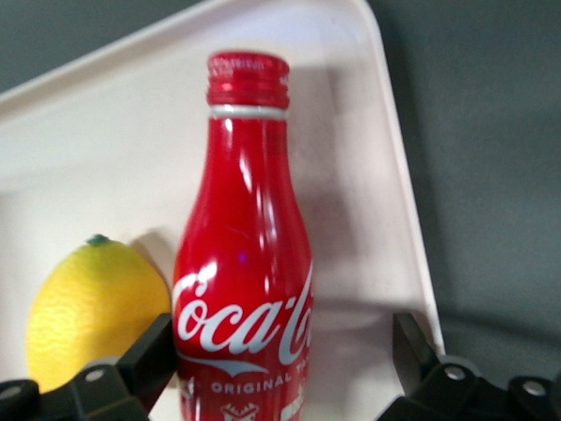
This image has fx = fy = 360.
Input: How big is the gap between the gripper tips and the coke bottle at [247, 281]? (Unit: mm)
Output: 47
